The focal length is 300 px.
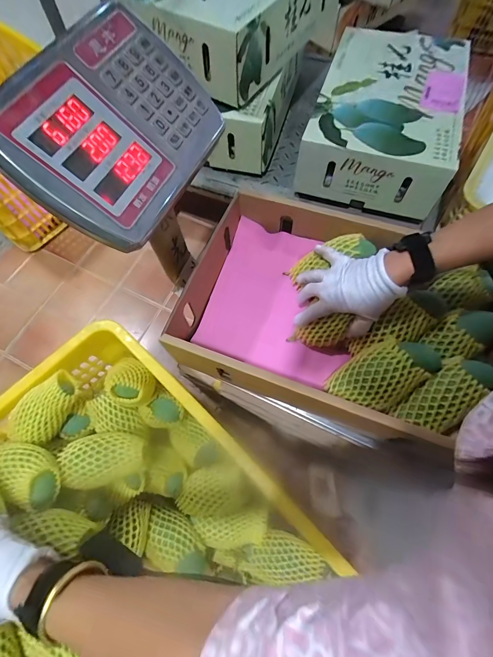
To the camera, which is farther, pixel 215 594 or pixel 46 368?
pixel 46 368

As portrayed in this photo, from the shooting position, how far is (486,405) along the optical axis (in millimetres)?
256

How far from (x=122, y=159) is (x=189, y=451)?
1.406 feet

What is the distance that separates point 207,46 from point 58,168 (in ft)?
1.479

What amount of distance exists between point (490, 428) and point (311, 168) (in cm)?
56.2

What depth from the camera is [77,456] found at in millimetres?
423

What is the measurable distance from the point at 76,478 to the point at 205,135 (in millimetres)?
485

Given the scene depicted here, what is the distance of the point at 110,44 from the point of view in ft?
1.061

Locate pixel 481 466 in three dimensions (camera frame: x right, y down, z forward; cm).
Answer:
(14.9, 8.8, 19.3)

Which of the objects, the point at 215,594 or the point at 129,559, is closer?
the point at 215,594

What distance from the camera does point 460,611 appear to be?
0.465 feet

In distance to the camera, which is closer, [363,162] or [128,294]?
[363,162]

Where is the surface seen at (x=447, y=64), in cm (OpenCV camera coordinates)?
(42.5, -55.7, 64.1)

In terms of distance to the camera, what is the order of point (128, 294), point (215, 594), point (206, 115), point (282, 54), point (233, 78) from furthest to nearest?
point (128, 294) > point (282, 54) > point (233, 78) > point (206, 115) > point (215, 594)

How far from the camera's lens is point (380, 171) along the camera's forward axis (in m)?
0.574

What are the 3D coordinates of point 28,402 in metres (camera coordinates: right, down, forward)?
(-0.318, 0.108, 0.445)

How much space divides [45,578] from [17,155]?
37.5 cm

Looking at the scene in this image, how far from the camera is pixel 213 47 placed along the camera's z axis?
53.9 centimetres

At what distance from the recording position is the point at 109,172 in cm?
31.4

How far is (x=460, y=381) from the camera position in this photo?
352mm

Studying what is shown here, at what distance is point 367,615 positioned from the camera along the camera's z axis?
0.161m

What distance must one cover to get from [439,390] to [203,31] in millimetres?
679

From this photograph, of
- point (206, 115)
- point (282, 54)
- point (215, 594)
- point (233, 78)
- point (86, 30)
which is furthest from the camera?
point (282, 54)
